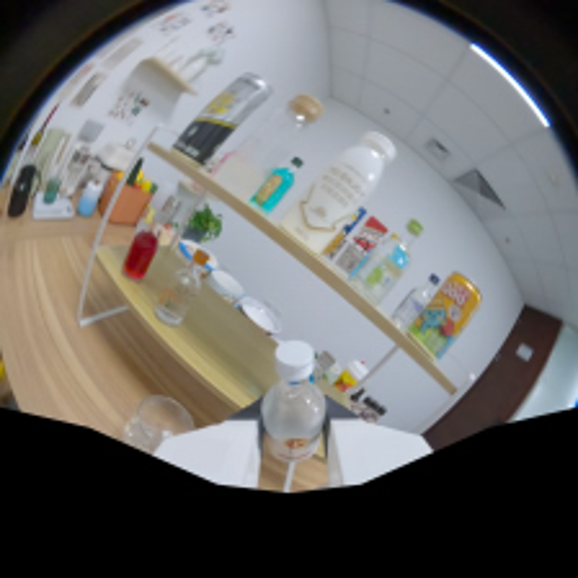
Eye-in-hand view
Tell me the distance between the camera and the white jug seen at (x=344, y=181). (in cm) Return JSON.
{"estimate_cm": 18}
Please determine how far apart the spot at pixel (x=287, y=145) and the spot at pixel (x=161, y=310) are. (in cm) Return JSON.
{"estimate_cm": 23}
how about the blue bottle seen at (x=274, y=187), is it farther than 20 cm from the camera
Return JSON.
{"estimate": true}
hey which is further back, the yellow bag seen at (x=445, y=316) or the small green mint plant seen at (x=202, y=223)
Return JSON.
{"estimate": "small green mint plant"}
